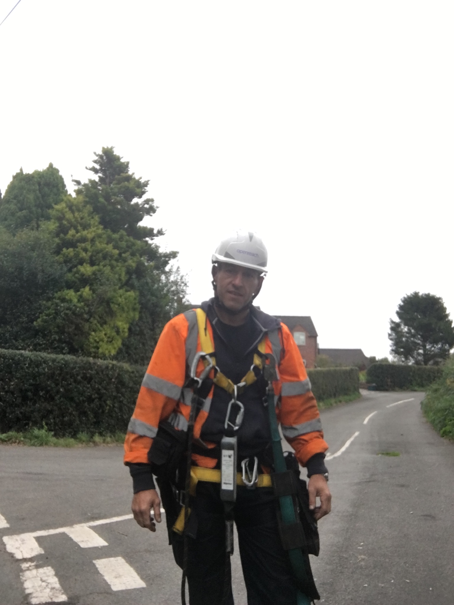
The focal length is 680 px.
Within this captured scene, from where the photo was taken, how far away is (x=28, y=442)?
14047 millimetres

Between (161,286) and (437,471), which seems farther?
(161,286)

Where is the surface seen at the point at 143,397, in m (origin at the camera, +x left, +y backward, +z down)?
(0.37, -3.01, 0.42)

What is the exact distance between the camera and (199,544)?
297 centimetres

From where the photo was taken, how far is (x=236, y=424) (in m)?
2.97

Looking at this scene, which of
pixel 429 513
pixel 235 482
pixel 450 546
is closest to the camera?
pixel 235 482

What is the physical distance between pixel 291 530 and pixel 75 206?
24.8 m

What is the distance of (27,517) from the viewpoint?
677 centimetres

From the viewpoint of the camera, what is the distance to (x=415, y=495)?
9.07m

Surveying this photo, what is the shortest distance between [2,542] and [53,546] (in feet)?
1.44

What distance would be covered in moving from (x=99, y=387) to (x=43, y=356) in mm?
1677

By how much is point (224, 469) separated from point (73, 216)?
2441 cm

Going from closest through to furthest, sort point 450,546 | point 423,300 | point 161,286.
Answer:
point 450,546, point 161,286, point 423,300

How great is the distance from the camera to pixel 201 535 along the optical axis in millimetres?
2979

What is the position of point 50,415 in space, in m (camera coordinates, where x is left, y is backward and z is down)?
(3.91, -15.07, 2.49)

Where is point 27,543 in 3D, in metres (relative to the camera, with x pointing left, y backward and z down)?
(1.66, -5.70, 2.01)

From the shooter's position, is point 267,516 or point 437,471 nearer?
point 267,516

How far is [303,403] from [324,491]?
1.34 ft

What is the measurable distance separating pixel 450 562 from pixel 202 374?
3752 mm

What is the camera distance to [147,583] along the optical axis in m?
4.80

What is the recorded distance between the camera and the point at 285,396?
3201mm

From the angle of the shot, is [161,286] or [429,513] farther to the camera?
[161,286]

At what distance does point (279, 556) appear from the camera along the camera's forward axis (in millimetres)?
2959
